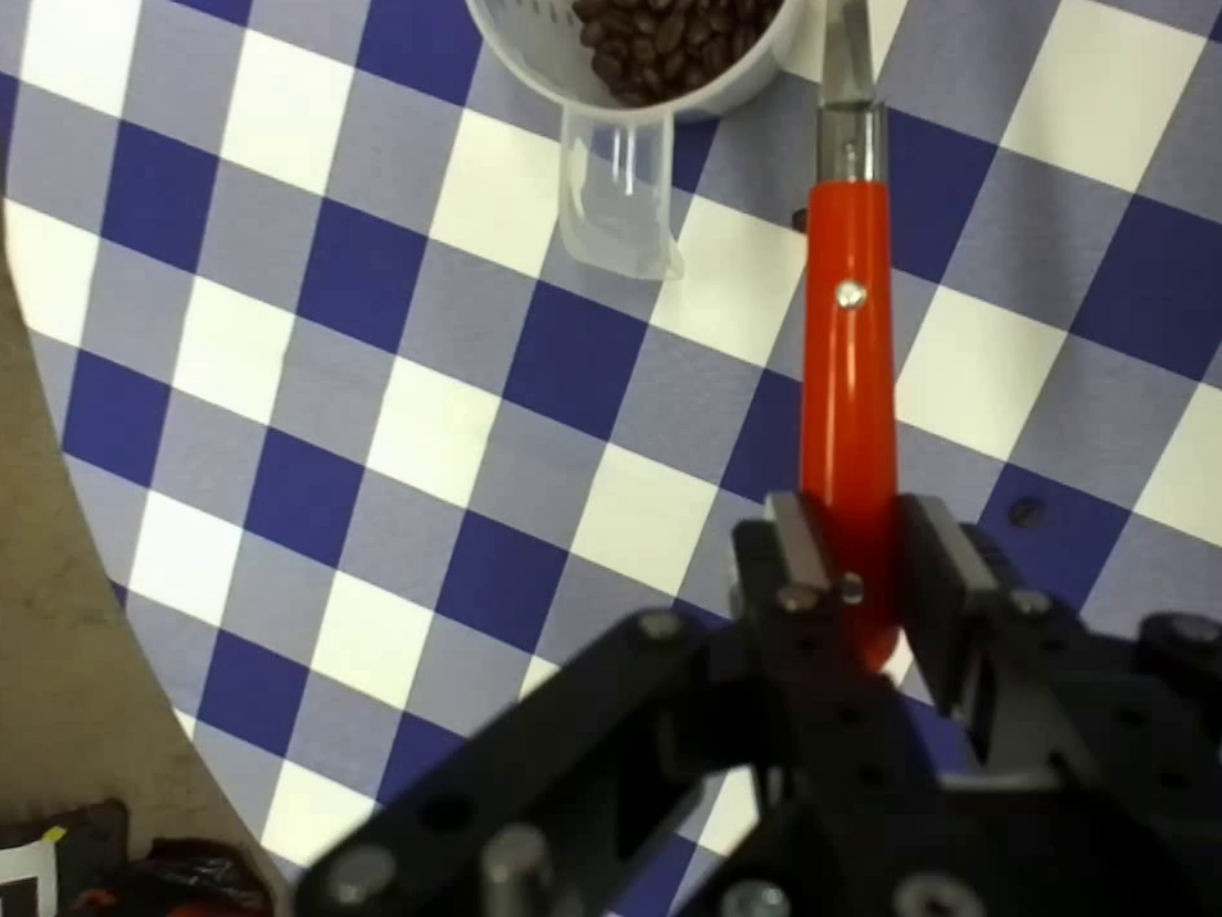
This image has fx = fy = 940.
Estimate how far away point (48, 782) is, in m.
1.420
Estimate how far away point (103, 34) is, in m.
0.330
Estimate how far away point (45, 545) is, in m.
1.330
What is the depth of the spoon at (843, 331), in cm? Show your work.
True size ≈ 1.6 cm
Edges: (804, 332), (891, 330)
Apparent size = √((891 − 804)² + (332 − 330)²) = 87 px
Distance = focal length × true size / apparent size = 940 × 1.6 / 87 = 17.3 cm
